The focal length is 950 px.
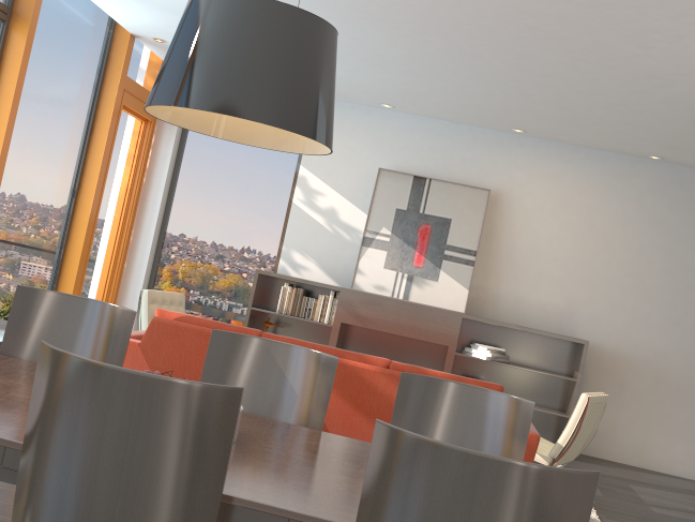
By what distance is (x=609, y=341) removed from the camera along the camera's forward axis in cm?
993

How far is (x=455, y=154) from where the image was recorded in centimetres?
1020

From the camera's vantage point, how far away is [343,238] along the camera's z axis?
10.3 meters

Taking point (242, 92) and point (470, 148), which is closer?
point (242, 92)

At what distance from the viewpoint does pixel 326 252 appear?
10.3 m

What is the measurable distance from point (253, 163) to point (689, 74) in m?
5.18

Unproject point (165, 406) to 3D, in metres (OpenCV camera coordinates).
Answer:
(-0.38, 0.30, 1.96)

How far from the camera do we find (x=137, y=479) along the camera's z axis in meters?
1.98

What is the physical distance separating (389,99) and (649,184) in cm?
287

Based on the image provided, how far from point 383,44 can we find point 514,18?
1582 mm

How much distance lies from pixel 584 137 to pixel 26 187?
212 inches

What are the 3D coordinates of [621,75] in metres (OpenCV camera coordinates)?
(2.02, -1.37, 7.03)

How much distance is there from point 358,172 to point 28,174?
3611mm

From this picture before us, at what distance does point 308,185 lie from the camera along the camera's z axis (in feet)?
34.0

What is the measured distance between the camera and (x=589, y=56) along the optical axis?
6.71m

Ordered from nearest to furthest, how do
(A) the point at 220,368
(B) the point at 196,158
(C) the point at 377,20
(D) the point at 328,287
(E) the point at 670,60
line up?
(A) the point at 220,368 → (E) the point at 670,60 → (C) the point at 377,20 → (D) the point at 328,287 → (B) the point at 196,158

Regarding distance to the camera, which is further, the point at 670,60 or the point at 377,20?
the point at 377,20

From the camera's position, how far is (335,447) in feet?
9.99

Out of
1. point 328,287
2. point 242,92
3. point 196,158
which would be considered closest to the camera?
point 242,92

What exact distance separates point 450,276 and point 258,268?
2.14m

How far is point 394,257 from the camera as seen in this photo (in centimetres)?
993

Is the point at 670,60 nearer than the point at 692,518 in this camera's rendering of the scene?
Yes

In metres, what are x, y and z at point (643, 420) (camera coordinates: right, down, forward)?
(3.05, 1.64, 9.86)
